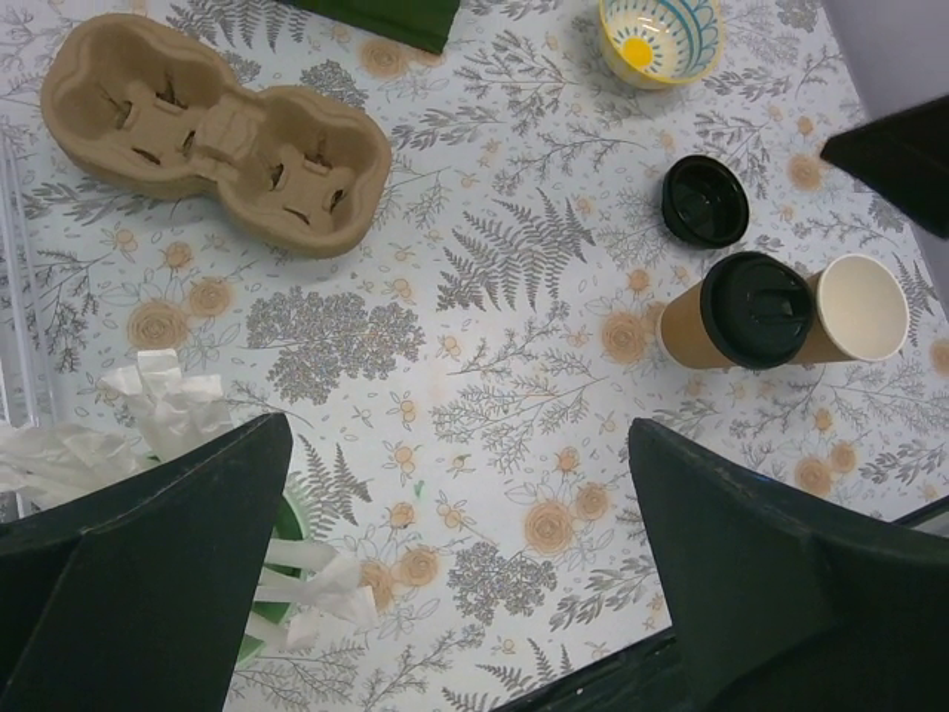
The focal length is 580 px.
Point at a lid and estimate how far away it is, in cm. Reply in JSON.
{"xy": [759, 307], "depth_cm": 41.4}
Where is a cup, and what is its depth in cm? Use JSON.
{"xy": [862, 325], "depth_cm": 45.5}
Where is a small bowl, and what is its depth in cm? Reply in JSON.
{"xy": [660, 43], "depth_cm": 55.0}
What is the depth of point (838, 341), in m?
0.44
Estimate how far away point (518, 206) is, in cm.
49.7
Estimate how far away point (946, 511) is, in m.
0.56
